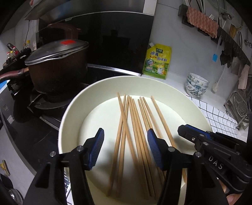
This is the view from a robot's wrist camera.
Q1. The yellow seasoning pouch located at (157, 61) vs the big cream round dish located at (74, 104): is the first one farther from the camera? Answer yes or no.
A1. Yes

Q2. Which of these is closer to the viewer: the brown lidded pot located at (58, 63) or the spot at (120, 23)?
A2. The brown lidded pot located at (58, 63)

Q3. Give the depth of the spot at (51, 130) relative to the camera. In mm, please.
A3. Approx. 177 mm

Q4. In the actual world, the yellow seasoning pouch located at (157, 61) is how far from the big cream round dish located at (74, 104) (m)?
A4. Approx. 0.429 m

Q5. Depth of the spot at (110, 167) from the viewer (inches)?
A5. Approx. 5.3 in

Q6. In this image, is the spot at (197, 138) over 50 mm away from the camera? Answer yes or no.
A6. Yes

